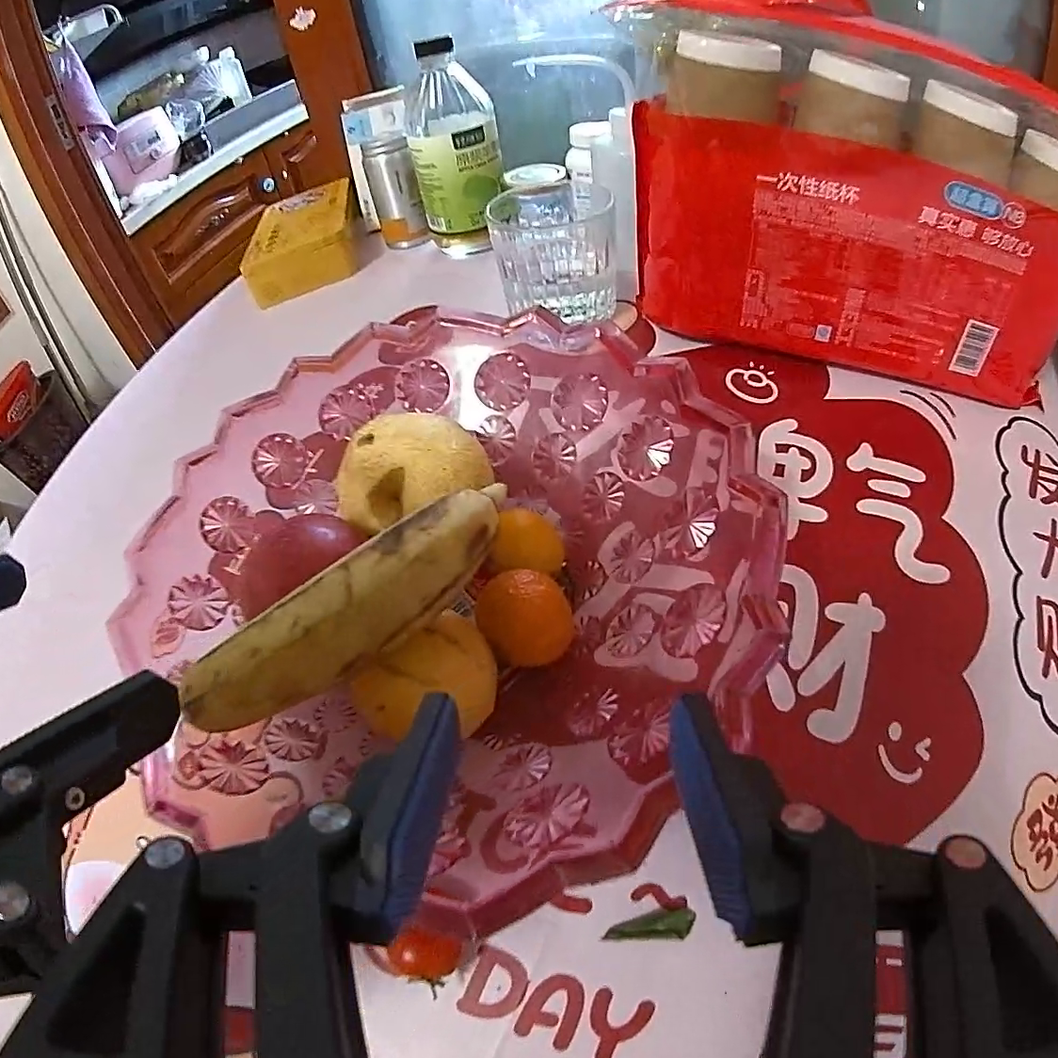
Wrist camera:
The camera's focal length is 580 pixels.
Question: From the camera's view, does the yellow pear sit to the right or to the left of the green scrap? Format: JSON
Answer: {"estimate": "left"}

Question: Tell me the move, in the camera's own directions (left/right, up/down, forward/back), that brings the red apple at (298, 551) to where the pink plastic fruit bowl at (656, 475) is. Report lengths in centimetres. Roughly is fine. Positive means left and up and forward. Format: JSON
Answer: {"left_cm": -14, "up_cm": 3, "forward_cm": 4}

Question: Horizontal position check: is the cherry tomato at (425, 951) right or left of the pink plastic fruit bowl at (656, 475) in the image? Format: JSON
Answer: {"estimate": "left"}

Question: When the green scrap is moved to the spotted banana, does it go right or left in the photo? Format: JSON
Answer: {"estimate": "left"}

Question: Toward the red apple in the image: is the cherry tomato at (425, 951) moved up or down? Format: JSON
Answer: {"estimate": "up"}

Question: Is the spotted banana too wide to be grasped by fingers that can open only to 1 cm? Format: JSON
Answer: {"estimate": true}

